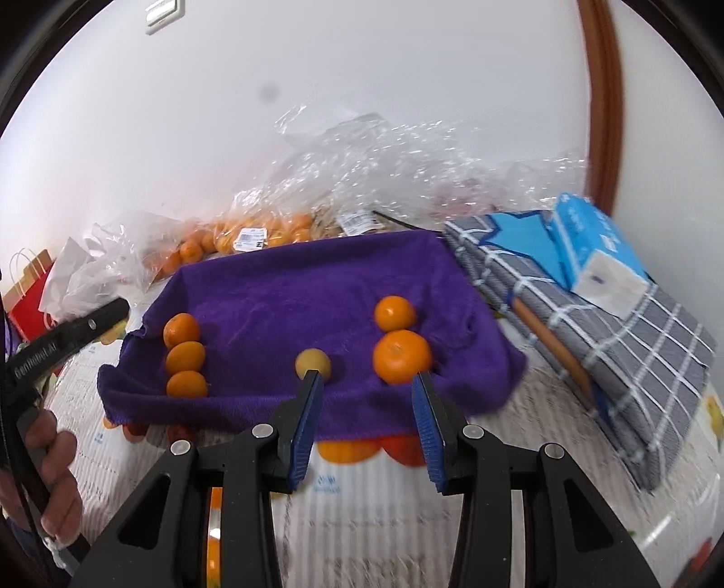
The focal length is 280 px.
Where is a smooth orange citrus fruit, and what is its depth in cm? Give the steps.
Pixel: (401, 354)
Opposite edges: (375, 372), (425, 340)
Span in the image = sqrt((425 - 375)^2 + (372 - 340)^2) = 59 px
Actual span ≈ 4.0 cm
Distance from the camera = focal length * actual span / span in the image = 280 * 4.0 / 59 = 19.0 cm
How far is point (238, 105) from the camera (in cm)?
32.8
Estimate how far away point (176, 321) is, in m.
0.227
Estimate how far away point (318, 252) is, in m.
0.316
